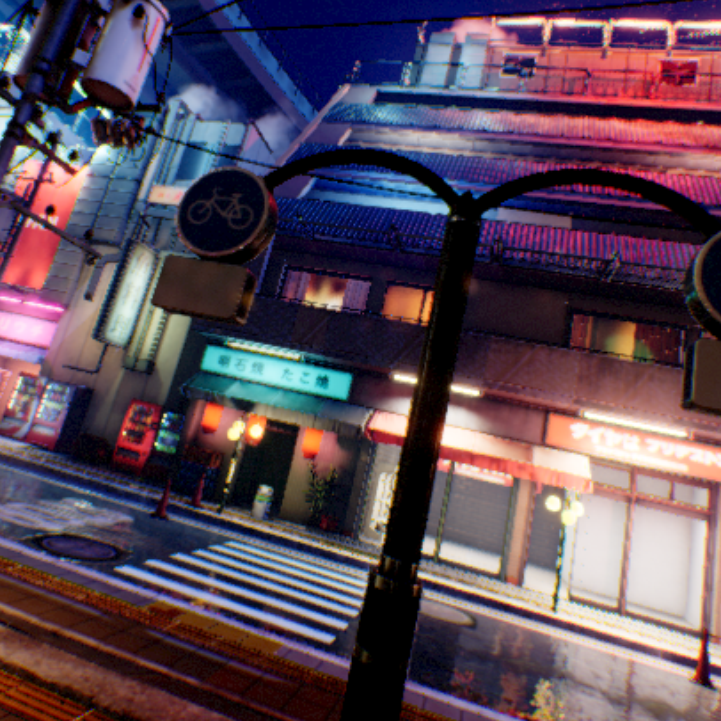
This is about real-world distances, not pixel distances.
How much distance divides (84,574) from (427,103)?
22.0 meters

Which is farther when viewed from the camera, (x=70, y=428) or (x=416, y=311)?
(x=70, y=428)

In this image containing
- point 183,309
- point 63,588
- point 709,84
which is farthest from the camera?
point 709,84

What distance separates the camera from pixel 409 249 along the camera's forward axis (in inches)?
578

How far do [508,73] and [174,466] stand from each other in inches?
834

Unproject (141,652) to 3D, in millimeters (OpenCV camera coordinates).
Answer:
(-1895, 2465, 5164)

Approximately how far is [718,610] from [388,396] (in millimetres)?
8343

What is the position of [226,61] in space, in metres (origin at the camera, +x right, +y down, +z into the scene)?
(-9.03, -20.17, 35.73)

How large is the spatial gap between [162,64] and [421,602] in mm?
36406

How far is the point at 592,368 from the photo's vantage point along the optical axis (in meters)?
13.2

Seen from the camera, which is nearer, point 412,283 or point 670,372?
point 670,372

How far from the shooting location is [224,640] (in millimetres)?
5915

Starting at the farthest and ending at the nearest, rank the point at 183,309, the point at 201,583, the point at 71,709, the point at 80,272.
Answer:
the point at 80,272 → the point at 201,583 → the point at 71,709 → the point at 183,309

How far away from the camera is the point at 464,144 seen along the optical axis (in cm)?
2016

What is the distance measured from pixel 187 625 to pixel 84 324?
16.0 metres

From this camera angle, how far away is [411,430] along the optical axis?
2632mm

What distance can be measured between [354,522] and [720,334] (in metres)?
13.2

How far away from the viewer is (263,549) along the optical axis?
39.3 ft

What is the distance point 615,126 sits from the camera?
62.9 feet

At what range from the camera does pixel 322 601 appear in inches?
363

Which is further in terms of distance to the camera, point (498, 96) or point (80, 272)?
point (498, 96)

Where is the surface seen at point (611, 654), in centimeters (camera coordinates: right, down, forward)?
(431, 498, 1066)

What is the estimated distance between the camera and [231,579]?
29.8ft
